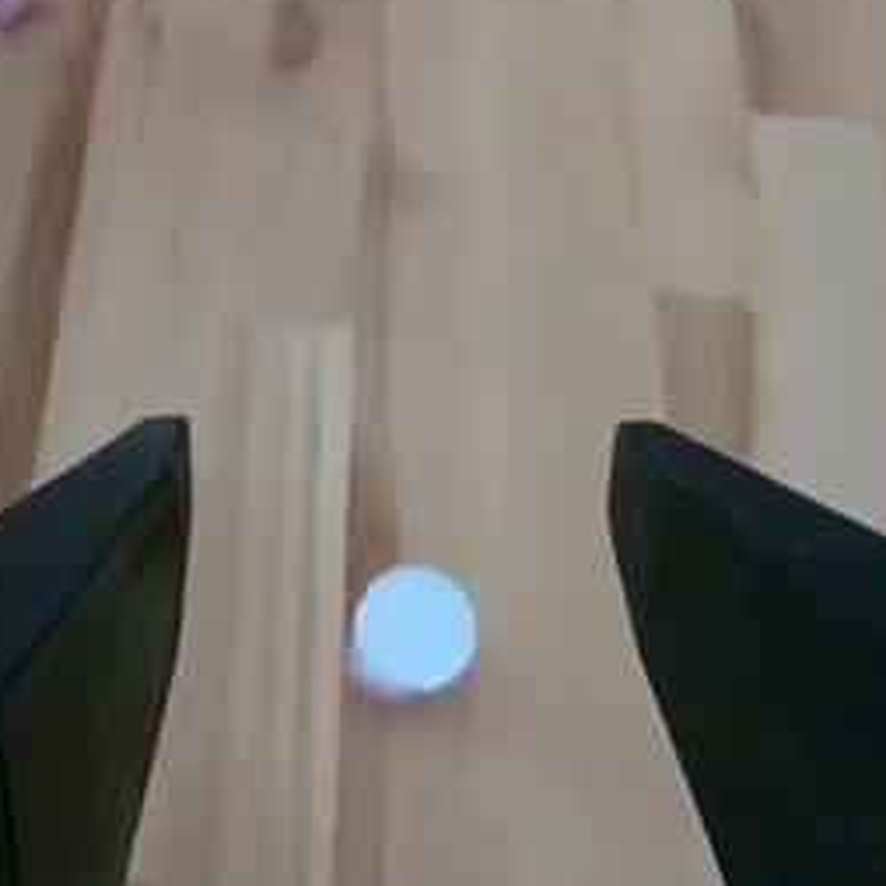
**Question:** Before I do anything, I need to know how wide the white-capped bottle seen at [414, 632] is. (in millimetres) Use a full sentence.
**Answer:** Measured across, the white-capped bottle seen at [414, 632] comes to 28 mm.

